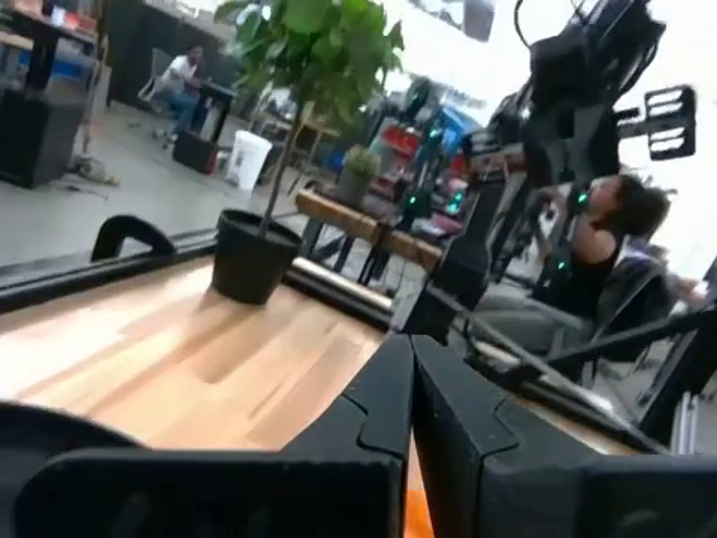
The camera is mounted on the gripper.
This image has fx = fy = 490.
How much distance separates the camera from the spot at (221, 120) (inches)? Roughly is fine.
217 in
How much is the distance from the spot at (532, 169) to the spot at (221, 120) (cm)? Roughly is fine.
560 cm
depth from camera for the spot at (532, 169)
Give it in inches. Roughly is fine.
17 in
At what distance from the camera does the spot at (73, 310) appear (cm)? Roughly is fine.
48 cm
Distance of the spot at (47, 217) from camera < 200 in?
yes
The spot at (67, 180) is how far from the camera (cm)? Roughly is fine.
382 cm
